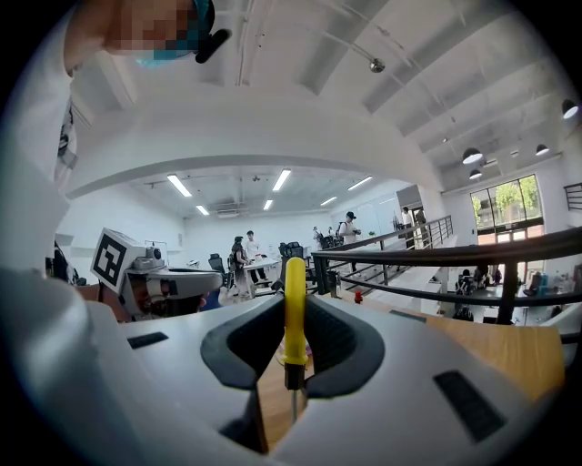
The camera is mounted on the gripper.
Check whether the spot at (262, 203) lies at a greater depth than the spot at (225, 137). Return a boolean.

True

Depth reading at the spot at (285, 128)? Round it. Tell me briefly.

Close to 156 centimetres.

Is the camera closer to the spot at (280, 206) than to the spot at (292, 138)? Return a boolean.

False

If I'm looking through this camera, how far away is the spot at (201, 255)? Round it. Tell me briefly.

Roughly 507 centimetres from the viewpoint.

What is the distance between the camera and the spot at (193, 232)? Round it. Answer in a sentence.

It's roughly 505 centimetres from the lens.

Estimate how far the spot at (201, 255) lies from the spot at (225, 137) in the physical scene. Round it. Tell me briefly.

Roughly 538 centimetres in a straight line.

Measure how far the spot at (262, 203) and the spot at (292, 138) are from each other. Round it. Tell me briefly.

Around 435 centimetres, point to point.

